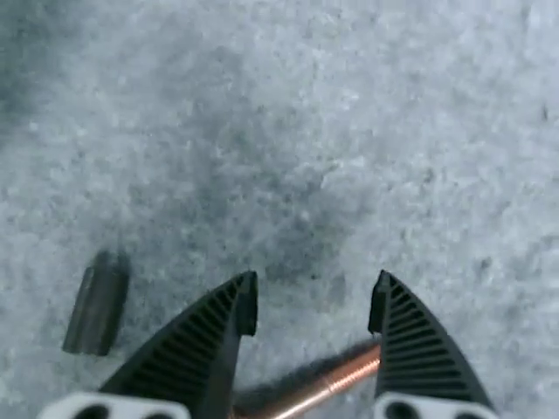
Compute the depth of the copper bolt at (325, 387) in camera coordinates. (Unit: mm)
153

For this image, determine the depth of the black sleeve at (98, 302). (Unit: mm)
162

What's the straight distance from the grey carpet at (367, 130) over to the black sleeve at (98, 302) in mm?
143

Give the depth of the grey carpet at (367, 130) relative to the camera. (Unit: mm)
192

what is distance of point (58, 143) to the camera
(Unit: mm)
197

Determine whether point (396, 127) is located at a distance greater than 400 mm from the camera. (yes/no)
no

